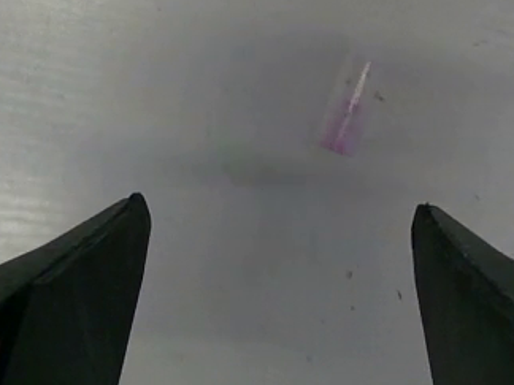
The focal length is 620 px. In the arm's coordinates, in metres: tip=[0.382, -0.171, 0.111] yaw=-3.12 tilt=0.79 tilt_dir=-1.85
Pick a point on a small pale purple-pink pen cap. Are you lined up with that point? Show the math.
Small pale purple-pink pen cap: at (346, 110)
Where the gripper would land, going straight down: (221, 156)
Error right in the picture ~ 0.049 m
Error up in the picture ~ 0.017 m
Picture right, in the arm's axes = (cos(yaw), sin(yaw)) = (cos(-3.12), sin(-3.12)) = (-1.000, -0.022)
Picture up, in the arm's axes = (-sin(yaw), cos(yaw)) = (0.022, -1.000)
Move = error right * picture right + error up * picture up = 0.049 * (-1.000, -0.022) + 0.017 * (0.022, -1.000) = (-0.049, -0.018) m
New position = tip + move = (0.382, -0.171) + (-0.049, -0.018) = (0.333, -0.189) m
Length of the move = sqrt((-0.049)**2 + (-0.018)**2) = 0.052 m
Lined up (within 0.02 m)? 0.052 >= 0.02, so no
